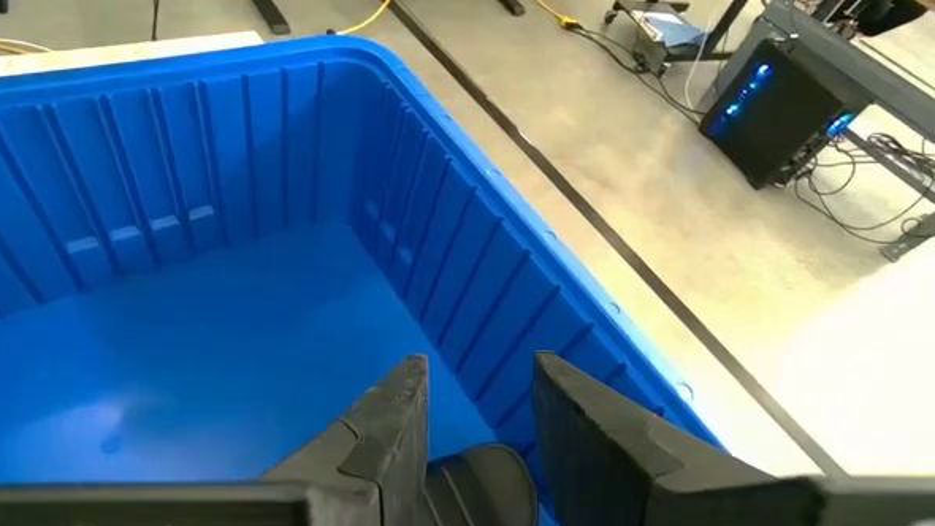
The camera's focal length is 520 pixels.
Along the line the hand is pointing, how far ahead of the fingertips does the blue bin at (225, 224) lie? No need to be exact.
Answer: roughly 38 cm
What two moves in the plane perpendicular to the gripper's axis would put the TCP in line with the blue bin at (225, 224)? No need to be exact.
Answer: 21 cm left / 6 cm down
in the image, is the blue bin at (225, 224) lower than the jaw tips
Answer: no
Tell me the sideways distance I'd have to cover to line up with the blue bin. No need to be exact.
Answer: 21 cm left
